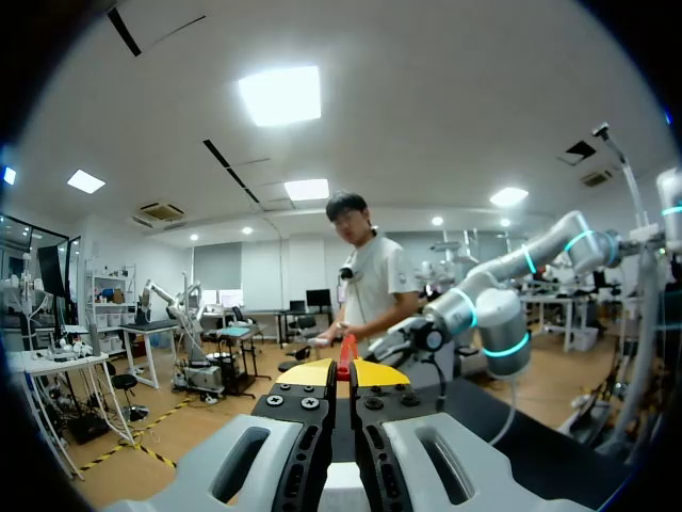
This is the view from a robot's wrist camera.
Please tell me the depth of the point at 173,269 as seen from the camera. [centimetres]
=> 432.5 centimetres.
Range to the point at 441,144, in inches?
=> 83.4 inches.
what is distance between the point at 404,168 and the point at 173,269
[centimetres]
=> 541.5 centimetres.
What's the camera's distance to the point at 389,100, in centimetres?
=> 150.7 centimetres.
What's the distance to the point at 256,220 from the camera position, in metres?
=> 3.868 metres.
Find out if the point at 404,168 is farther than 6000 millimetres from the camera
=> No.
